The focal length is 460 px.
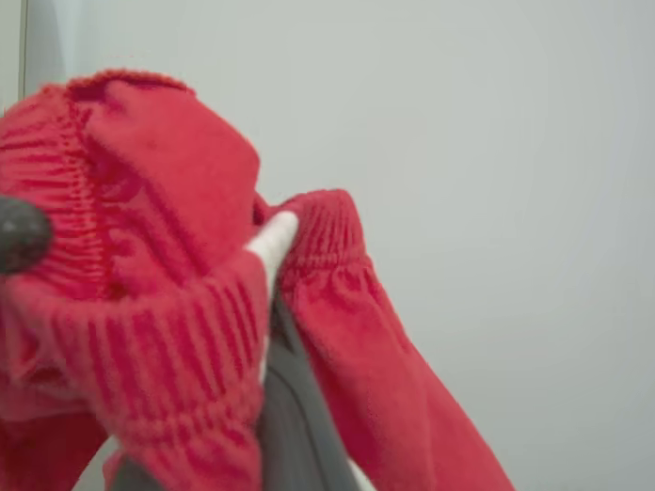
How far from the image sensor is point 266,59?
27.20 inches

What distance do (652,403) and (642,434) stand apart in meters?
0.041

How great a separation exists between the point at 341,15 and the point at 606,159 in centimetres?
36.6

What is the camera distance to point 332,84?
660 millimetres

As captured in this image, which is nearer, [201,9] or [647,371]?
[647,371]

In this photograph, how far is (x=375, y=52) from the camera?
628 millimetres

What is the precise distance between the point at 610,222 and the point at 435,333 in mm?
247

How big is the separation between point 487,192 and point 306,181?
24.9cm

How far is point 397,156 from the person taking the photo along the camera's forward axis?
64.5 cm

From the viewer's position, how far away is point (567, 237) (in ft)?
1.918

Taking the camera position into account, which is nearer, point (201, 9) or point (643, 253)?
point (643, 253)

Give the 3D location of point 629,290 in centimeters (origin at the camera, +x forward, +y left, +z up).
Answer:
(57.1, -33.4, -5.0)

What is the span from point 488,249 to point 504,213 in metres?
0.050

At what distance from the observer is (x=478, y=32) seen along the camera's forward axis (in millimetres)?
576

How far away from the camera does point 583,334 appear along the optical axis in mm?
599

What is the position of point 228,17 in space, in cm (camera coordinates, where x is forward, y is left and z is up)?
(70.2, 15.4, 35.6)

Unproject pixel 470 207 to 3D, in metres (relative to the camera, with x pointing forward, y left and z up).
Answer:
(0.621, -0.176, 0.048)

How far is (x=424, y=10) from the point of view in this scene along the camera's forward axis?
593 mm

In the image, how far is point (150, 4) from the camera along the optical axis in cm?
75.5

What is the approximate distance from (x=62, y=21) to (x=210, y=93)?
0.407m
